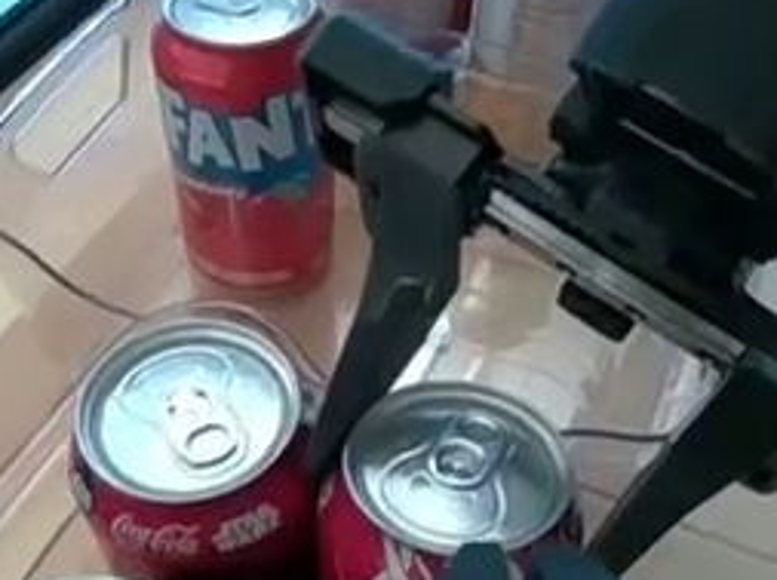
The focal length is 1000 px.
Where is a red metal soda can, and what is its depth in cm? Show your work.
Pixel: (456, 474)
Opposite edges: (321, 564), (554, 432)
Apparent span = √((554 − 321)² + (564 − 432)²) = 268 px
Real span ≈ 6.3 cm
Distance = focal length × real span / apparent span = 1000 × 6.3 / 268 = 23.5 cm
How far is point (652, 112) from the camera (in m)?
0.19
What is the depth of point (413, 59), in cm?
23.5
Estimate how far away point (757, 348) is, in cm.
23.0
